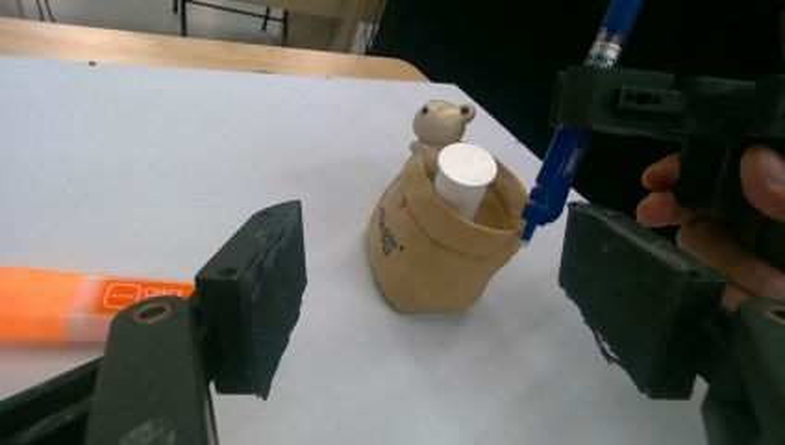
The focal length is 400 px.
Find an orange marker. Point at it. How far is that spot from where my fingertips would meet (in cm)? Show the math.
Where the fingertips would meet: at (428, 229), depth ≈ 11.2 cm
Orange marker: at (74, 303), depth ≈ 15.4 cm
Ahead = object depth − fingertip depth = 15.4 − 11.2 = 4.2 cm
Right of the fingertips ≈ -13.2 cm
Down from the fingertips ≈ 2.9 cm
Straight-line distance = √(ahead² + right² + down²) = √(4.2² + (-13.2)² + 2.9²) = 14.2 cm
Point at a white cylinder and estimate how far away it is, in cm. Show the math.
Location: (463, 177)
Edges: (448, 202), (477, 146)
Size in the image = √((477 − 448)² + (202 − 146)²) = 63 px
Physical size ≈ 3.0 cm
Distance from the camera = focal length × physical size / size in the image = 400 × 3.0 / 63 = 19.0 cm
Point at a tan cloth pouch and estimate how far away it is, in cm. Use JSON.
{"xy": [436, 251], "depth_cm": 19.7}
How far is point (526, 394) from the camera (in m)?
0.222
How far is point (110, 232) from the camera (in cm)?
20.0
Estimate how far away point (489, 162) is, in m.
0.184
